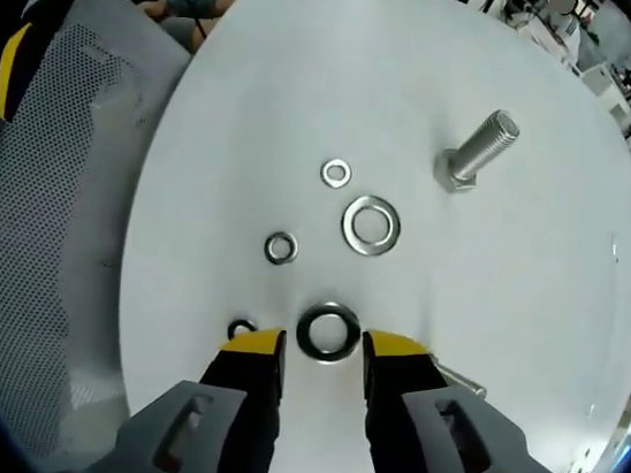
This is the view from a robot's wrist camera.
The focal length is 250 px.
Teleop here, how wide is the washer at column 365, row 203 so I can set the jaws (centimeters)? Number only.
3.5

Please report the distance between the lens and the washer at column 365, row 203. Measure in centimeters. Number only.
14.2

